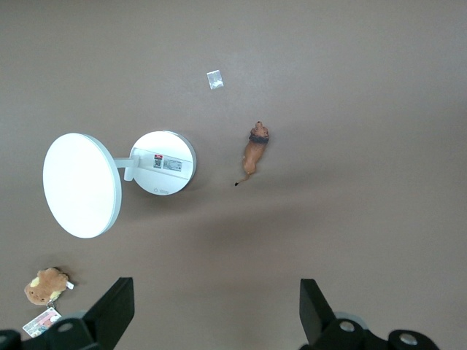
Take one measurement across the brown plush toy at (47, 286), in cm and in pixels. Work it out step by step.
Actual size: about 6.3 cm
Edge pixels: (37, 274), (57, 298)
Apparent size = sqrt((57 - 37)^2 + (298 - 274)^2) = 31 px
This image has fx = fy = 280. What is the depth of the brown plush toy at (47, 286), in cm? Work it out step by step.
Depth = focal length * actual size / apparent size = 280 * 6.3 / 31 = 56.9 cm
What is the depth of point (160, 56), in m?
0.505
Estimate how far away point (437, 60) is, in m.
0.498
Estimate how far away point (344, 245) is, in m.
0.567
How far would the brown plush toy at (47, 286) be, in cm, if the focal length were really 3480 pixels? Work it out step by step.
Depth = focal length * actual size / apparent size = 3480 * 6.3 / 31 = 707.2 cm
